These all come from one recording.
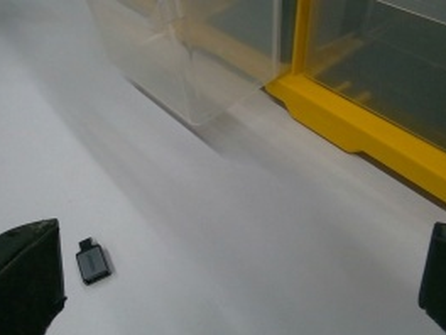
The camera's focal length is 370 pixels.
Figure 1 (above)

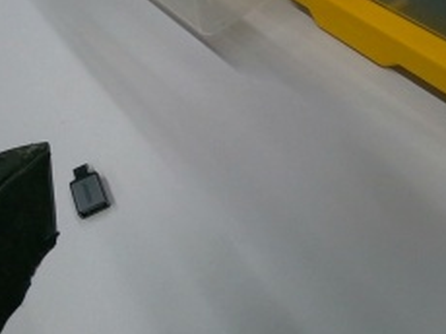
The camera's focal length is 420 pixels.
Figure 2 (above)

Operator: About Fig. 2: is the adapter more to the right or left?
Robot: left
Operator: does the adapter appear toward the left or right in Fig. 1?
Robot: left
